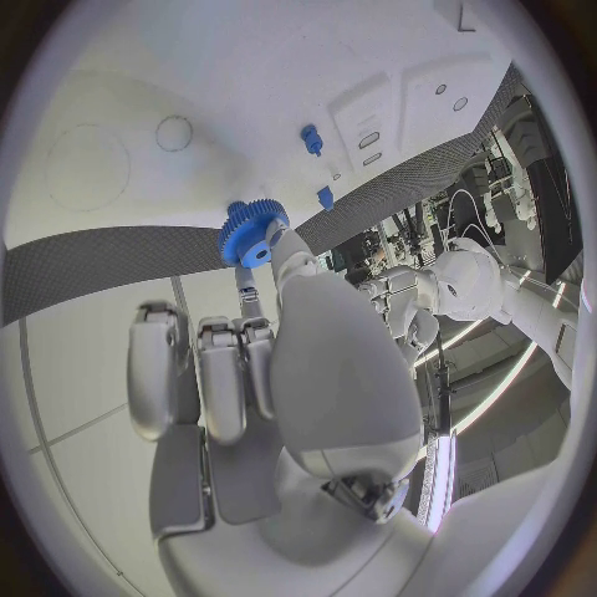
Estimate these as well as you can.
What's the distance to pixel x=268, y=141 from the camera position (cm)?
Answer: ~11.2 cm
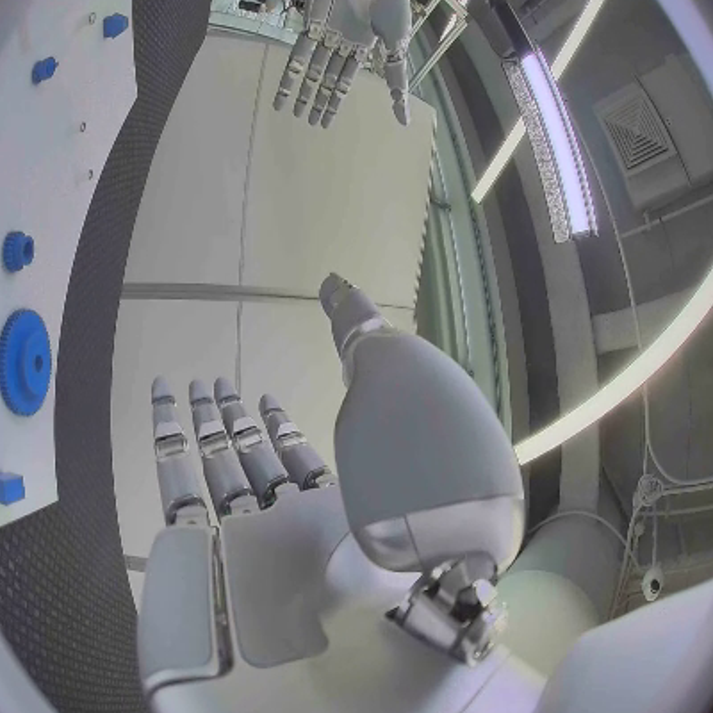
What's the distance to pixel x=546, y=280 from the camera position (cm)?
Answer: ~162.5 cm
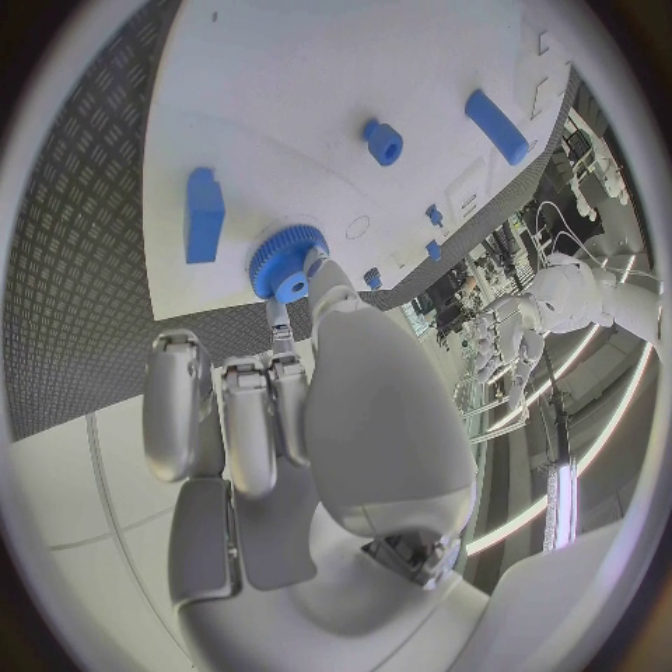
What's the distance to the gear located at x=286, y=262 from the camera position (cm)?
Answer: ~11.7 cm
